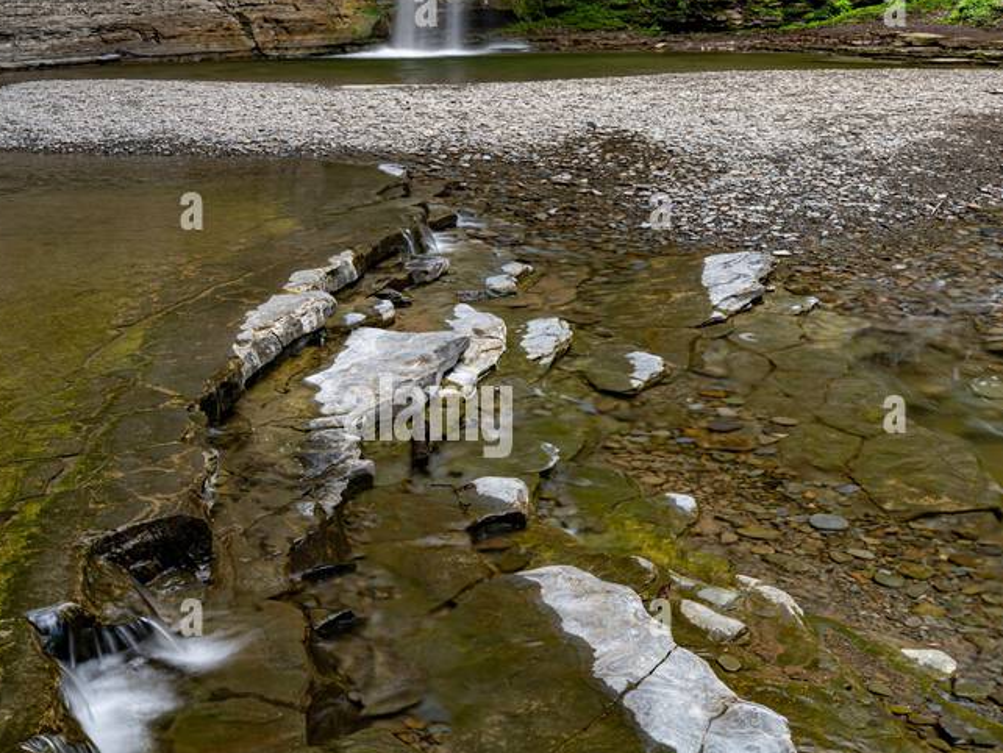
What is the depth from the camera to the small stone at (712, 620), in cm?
317.4
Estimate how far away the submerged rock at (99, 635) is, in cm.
290.0
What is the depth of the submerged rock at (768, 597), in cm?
329.7
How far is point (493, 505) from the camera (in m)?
3.811
